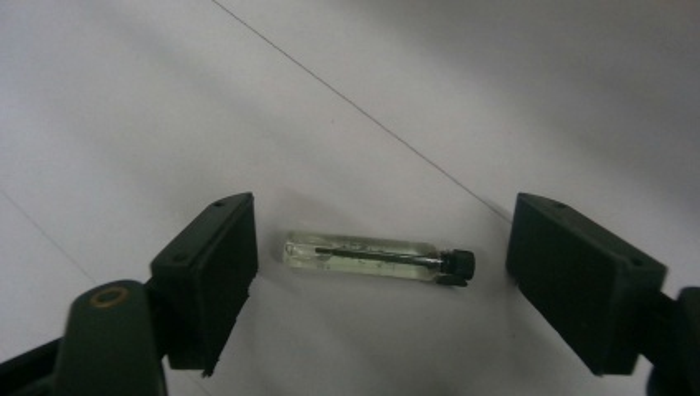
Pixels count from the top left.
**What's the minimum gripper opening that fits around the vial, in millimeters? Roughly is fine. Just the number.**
10

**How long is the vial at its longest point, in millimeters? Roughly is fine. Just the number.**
53

